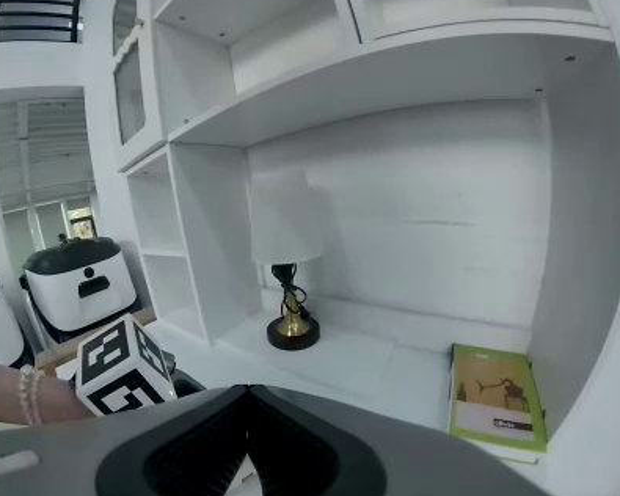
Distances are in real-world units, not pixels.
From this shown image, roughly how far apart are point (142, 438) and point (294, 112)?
48.4cm

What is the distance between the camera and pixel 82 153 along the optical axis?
2.46 m

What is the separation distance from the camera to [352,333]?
1.864 ft

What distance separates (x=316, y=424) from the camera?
69 mm

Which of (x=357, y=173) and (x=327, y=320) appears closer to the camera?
(x=357, y=173)

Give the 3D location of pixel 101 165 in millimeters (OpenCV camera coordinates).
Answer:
(-1401, -626, 1228)

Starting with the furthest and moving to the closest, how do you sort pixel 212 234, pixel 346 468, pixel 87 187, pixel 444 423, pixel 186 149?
pixel 87 187 → pixel 212 234 → pixel 186 149 → pixel 444 423 → pixel 346 468

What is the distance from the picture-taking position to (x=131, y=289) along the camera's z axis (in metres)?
1.07

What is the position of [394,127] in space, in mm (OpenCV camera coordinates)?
(177, -242, 469)

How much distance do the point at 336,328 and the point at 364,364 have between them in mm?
143

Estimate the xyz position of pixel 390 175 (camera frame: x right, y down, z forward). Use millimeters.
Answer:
(168, -152, 497)

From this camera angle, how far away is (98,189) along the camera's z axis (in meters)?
1.35

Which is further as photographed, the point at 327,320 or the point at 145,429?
the point at 327,320

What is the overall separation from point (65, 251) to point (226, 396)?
131.8 cm

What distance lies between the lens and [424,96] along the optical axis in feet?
1.25

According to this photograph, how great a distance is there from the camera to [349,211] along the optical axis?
21.81 inches

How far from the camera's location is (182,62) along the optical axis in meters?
0.44

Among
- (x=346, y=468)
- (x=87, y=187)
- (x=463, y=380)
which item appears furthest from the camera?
(x=87, y=187)

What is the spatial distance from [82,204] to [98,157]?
344.8 cm

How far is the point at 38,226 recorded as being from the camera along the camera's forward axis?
2.56 meters

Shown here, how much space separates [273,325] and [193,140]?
1.564 feet

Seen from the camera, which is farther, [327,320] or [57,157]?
[57,157]

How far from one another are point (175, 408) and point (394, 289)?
53.1cm
